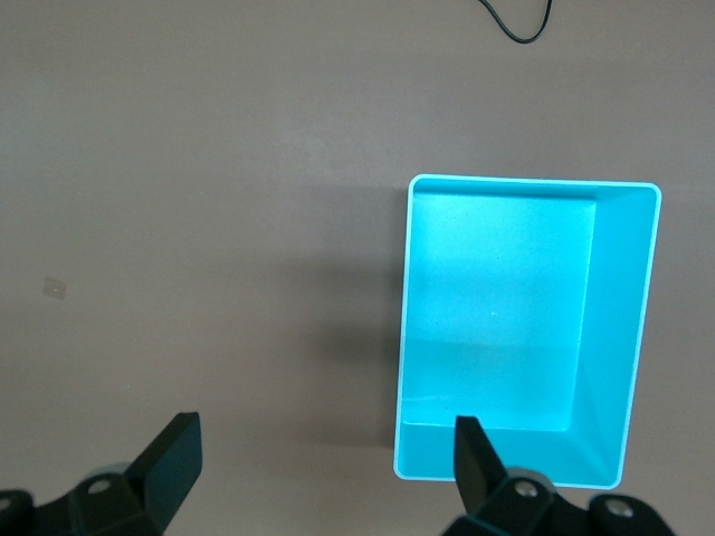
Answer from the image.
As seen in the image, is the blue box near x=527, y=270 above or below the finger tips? above
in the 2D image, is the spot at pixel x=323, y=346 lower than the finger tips no
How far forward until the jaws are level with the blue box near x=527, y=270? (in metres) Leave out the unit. 0.364
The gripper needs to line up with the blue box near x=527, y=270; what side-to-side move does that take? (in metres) 0.218 right
